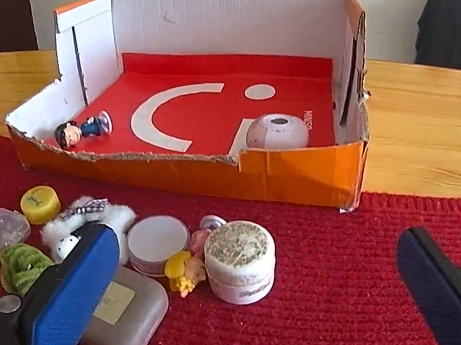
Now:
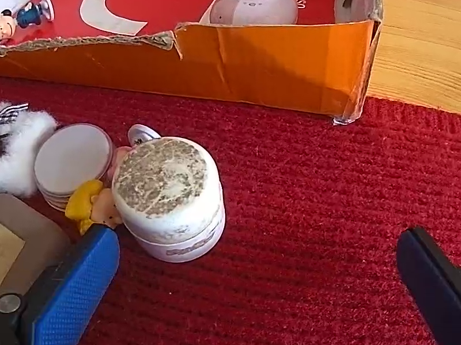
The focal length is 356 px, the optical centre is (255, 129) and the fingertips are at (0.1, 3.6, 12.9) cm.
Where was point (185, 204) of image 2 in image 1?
[257, 259]
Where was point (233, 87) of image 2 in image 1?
[270, 191]
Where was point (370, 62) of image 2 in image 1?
[363, 168]
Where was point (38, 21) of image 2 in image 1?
[98, 133]
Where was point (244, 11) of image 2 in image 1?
[273, 137]
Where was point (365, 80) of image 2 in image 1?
[360, 180]
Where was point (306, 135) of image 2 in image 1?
[321, 221]
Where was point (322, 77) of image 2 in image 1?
[332, 181]
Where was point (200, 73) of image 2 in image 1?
[249, 181]
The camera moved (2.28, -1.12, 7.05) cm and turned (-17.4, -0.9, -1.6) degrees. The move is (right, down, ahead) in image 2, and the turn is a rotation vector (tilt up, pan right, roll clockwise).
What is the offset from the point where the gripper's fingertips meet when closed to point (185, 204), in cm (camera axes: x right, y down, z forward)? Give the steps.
In image 1: (257, 259)
Lens distortion: small
Corrected for the turn = (257, 259) rotated by (17.4, 0.9, 1.6) degrees = (260, 146)
Disparity in x = 260 - 185 = 75 px
Pixels from centre = 260 - 255 = 5 px
Depth = (focal length * move right - pixels from centre * move ahead) / disparity = (356 * 2.28 - 5 * 7.05) / 75 = (811.68 - 35.25) / 75 = 776.43 / 75 = 10.4 cm
Right of the camera = (x - centre x) * depth / focal length = (185 - 255) * 10.4 / 356 = -2.0 cm
Down from the camera = (y - centre y) * depth / focal length = (204 - 129) * 10.4 / 356 = 2.2 cm
Offset = (right, down, depth) - fingertips = (-2.0, 2.2, 10.4) - (0.1, 3.6, 12.9) = (-2.1, -1.4, -2.5) cm
Is that point where the fingertips would close? no
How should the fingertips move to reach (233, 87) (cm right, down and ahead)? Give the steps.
In image 1: (270, 191)
Lens distortion: small
Corrected for the turn = (270, 191) rotated by (17.4, 0.9, 1.6) degrees = (275, 82)
Disparity in x = 275 - 233 = 42 px
Pixels from centre = 275 - 255 = 20 px
Depth = (focal length * move right - pixels from centre * move ahead) / disparity = (356 * 2.28 - 20 * 7.05) / 42 = (811.68 - 141) / 42 = 670.68 / 42 = 16.0 cm
Right of the camera = (x - centre x) * depth / focal length = (233 - 255) * 16.0 / 356 = -1.0 cm
Down from the camera = (y - centre y) * depth / focal length = (87 - 129) * 16.0 / 356 = -1.9 cm
Offset = (right, down, depth) - fingertips = (-1.0, -1.9, 16.0) - (0.1, 3.6, 12.9) = (-1.1, -5.5, 3.1) cm
Is that point where the fingertips would close? no
